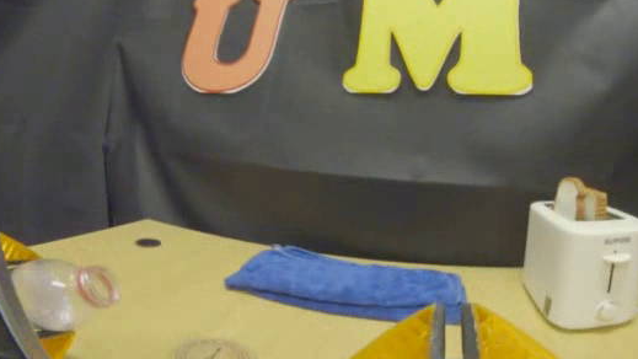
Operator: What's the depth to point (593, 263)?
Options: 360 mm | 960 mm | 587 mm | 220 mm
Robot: 360 mm
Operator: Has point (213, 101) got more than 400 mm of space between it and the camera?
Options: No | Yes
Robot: Yes
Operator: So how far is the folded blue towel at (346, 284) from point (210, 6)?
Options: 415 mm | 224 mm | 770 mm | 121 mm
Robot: 770 mm
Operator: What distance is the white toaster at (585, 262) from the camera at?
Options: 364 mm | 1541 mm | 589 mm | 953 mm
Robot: 364 mm
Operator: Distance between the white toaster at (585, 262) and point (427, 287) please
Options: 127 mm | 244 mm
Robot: 244 mm
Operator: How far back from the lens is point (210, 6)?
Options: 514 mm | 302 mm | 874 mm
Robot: 874 mm
